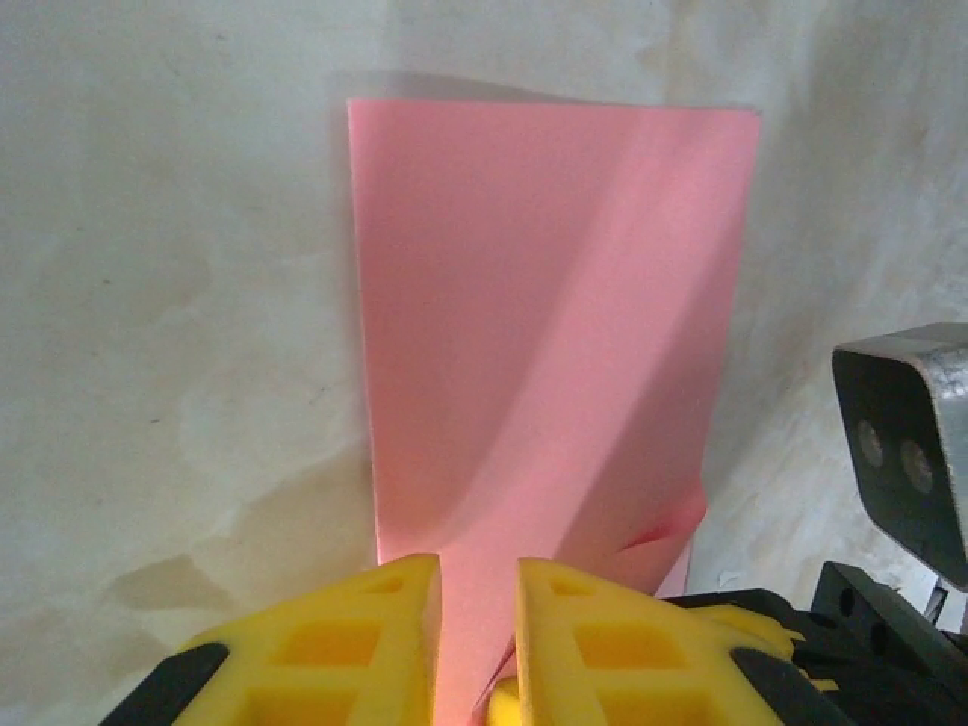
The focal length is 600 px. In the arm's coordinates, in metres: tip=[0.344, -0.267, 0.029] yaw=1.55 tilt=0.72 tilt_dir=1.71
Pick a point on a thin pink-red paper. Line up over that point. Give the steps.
Thin pink-red paper: pixel (549, 248)
Going straight down, the gripper lands at: (431, 547)
Error right in the picture: about 0.024 m
Error up in the picture: about 0.049 m
Picture right, in the arm's axes = (cos(yaw), sin(yaw)) = (cos(1.55), sin(1.55)) = (0.021, 1.000)
Picture up, in the arm's axes = (-sin(yaw), cos(yaw)) = (-1.000, 0.021)
Move = error right * picture right + error up * picture up = 0.024 * (0.021, 1.000) + 0.049 * (-1.000, 0.021) = (-0.048, 0.025) m
New position = tip + move = (0.344, -0.267) + (-0.048, 0.025) = (0.296, -0.242) m
Distance to move = sqrt((-0.048)^2 + 0.025^2) = 0.054 m
Lined up before moving (within 0.02 m)? 0.054 >= 0.02, so no
